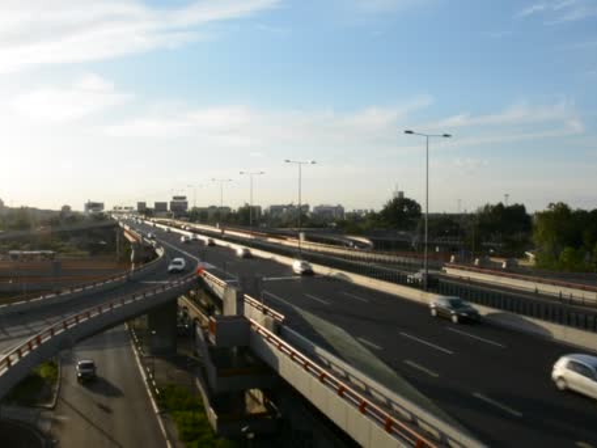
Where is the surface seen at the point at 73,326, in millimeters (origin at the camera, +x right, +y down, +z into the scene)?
(-11001, 5046, 29912)

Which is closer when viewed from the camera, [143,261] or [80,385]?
[80,385]

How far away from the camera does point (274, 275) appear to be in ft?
176

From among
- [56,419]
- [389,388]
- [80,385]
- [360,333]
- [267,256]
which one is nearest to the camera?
[389,388]

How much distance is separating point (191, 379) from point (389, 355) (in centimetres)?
2276

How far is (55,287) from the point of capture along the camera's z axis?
216 ft

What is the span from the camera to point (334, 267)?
54.2m

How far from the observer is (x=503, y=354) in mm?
22989

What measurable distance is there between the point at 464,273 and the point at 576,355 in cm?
3667

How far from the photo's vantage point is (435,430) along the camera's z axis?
13212mm

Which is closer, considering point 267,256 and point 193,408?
point 193,408

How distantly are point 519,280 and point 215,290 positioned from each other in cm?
2313

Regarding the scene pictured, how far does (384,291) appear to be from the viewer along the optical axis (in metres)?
42.0

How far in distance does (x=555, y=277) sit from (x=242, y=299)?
122 ft

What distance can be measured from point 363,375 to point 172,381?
85.5 ft

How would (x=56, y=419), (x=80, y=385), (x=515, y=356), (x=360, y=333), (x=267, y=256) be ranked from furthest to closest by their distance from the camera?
(x=267, y=256) → (x=80, y=385) → (x=56, y=419) → (x=360, y=333) → (x=515, y=356)

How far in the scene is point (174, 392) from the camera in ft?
121

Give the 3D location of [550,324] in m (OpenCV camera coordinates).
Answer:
(10.93, 4.35, 25.95)

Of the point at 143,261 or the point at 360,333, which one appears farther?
the point at 143,261

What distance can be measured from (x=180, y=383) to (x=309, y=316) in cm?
1352

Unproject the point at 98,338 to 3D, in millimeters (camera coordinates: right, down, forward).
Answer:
(-18419, 10589, 56269)

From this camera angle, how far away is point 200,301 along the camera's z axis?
57.5 meters

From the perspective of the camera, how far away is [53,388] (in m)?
38.5
